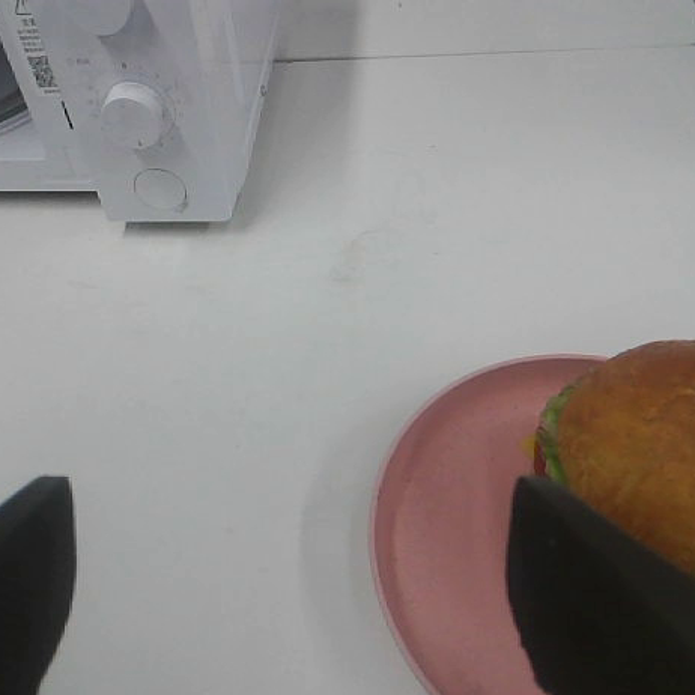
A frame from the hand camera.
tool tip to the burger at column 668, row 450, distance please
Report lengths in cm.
Around 18.1 cm to the burger at column 668, row 450.

